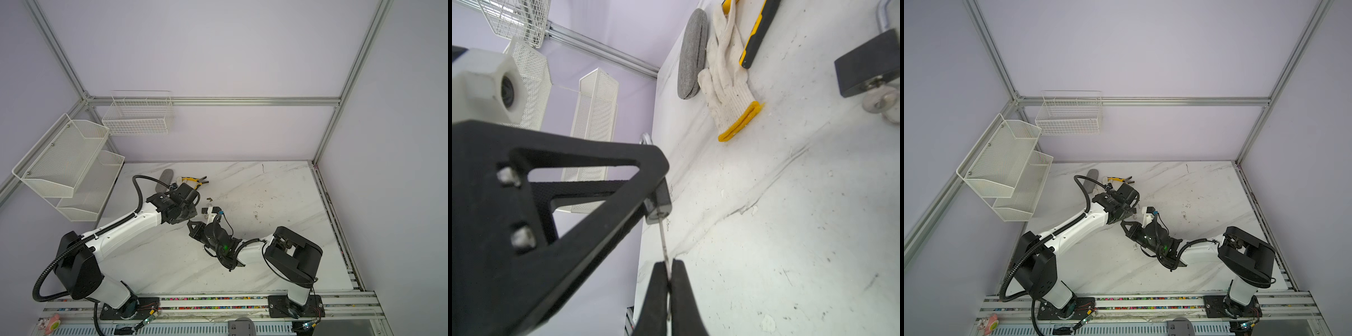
Between the grey oval case located at (692, 56) and the point at (556, 77), which is at greater depth?
The point at (556, 77).

Range to the point at (616, 145)? In metres, please.
Around 0.089 m.

i need the depth for the point at (890, 202)
In metres, please.
Around 0.121 m.

